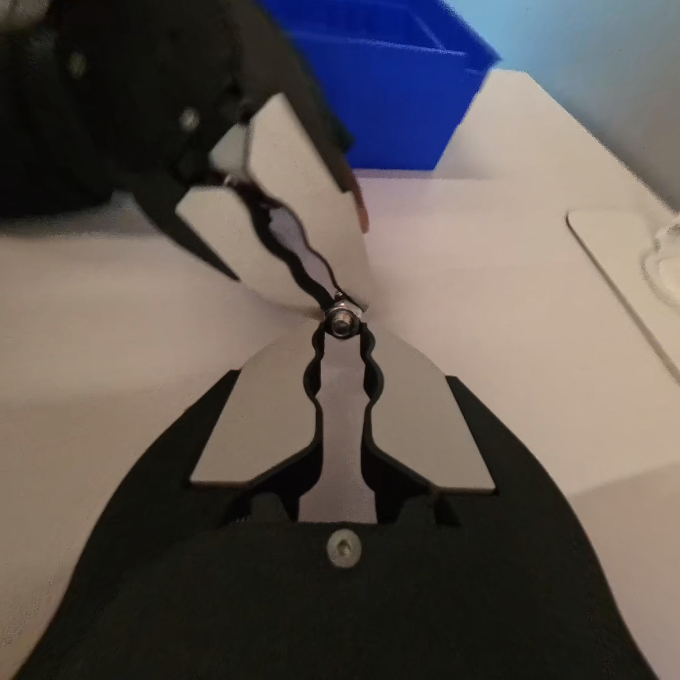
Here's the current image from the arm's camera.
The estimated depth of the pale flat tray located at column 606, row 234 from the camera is 31.7 cm.
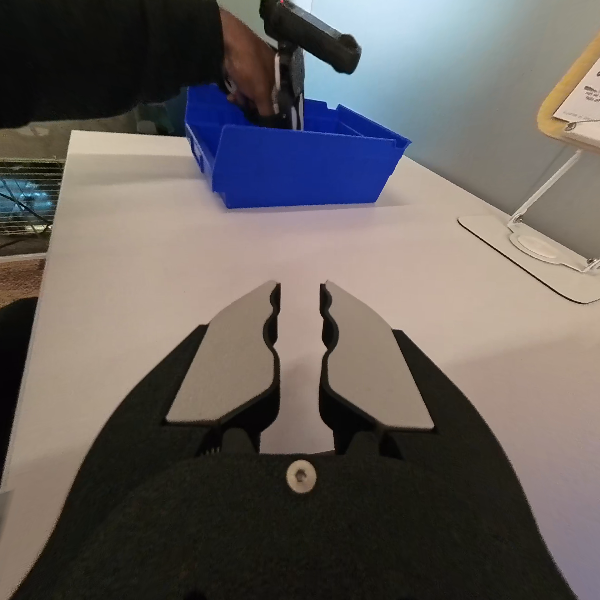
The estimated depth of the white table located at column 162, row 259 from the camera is 25.3 cm.
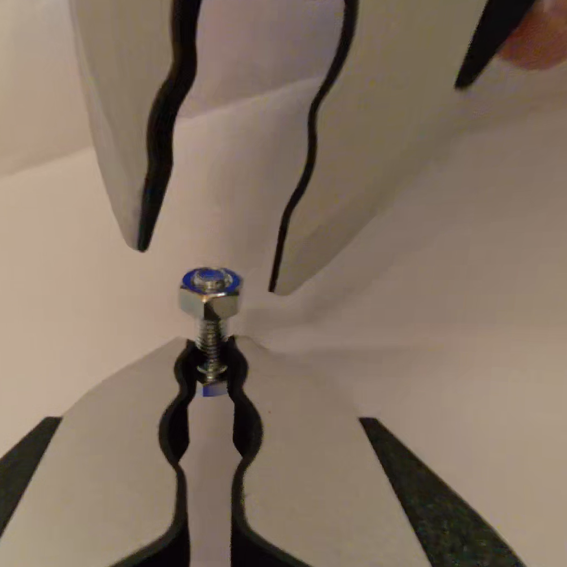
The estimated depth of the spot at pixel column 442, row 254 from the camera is 16.9 cm.
